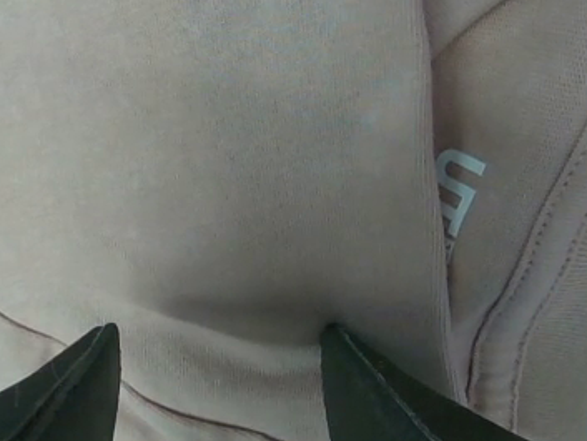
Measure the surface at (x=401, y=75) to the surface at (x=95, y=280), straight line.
Roughly 9.1 centimetres

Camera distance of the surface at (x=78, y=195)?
Roughly 15.0 centimetres

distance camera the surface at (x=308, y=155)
Roughly 12.5 centimetres

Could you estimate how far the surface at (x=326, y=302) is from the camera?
Roughly 13.9 centimetres

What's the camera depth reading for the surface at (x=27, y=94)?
Roughly 14.3 centimetres

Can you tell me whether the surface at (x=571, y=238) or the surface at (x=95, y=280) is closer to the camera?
The surface at (x=571, y=238)

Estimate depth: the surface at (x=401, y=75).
Roughly 11.4 centimetres

